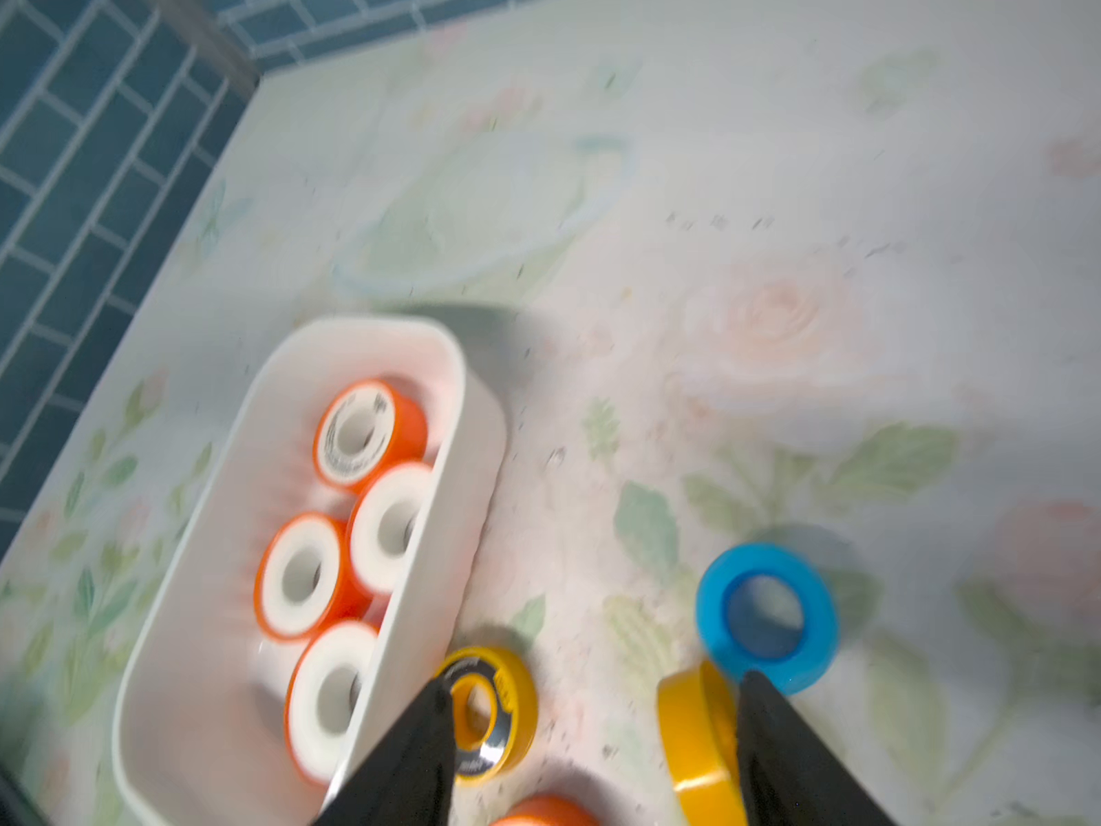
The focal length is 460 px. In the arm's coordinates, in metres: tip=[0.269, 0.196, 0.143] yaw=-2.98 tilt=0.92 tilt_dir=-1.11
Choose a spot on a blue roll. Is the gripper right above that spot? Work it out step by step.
Blue roll: at (766, 618)
Going straight down, the gripper lands at: (694, 664)
Gap right in the image ≈ 0.034 m
Gap up in the image ≈ 0.018 m
Image right, in the arm's axes = (cos(yaw), sin(yaw)) = (cos(-2.98), sin(-2.98)) = (-0.987, -0.161)
Image up, in the arm's axes = (-sin(yaw), cos(yaw)) = (0.161, -0.987)
Move = gap right × image right + gap up × image up = 0.034 × (-0.987, -0.161) + 0.018 × (0.161, -0.987) = (-0.031, -0.023) m
New position = tip + move = (0.269, 0.196) + (-0.031, -0.023) = (0.238, 0.173) m
Length of the move = √((-0.031)² + (-0.023)²) = 0.039 m
Lined up (within 0.02 m)? 0.039 ≥ 0.02, so no
